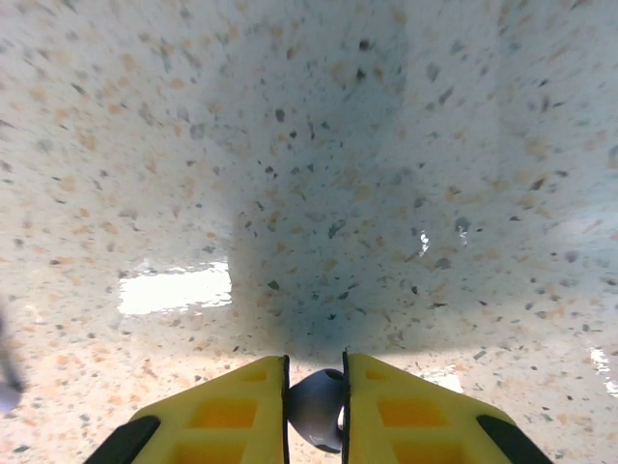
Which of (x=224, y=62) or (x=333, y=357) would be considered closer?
(x=224, y=62)

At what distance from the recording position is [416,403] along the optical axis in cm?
7.0

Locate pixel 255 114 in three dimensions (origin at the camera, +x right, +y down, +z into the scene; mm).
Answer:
(-11, -25, 78)

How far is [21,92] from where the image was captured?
3.04 inches

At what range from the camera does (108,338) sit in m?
0.10

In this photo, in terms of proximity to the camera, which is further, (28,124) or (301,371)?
(301,371)

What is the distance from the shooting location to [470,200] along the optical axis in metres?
0.08

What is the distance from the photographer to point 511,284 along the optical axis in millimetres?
92

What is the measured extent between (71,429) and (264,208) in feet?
0.31

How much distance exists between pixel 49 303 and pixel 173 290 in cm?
3.4

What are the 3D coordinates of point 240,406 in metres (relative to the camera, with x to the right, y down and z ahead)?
(-0.013, 0.032, 0.070)

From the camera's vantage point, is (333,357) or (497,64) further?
(333,357)

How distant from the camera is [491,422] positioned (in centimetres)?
6.0

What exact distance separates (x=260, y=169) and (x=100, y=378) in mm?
77

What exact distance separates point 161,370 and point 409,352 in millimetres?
69

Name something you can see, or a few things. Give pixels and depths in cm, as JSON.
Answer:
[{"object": "lilac earbud", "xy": [316, 408], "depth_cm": 8.7}]

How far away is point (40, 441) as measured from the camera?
0.12 m

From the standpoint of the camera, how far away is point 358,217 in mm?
86
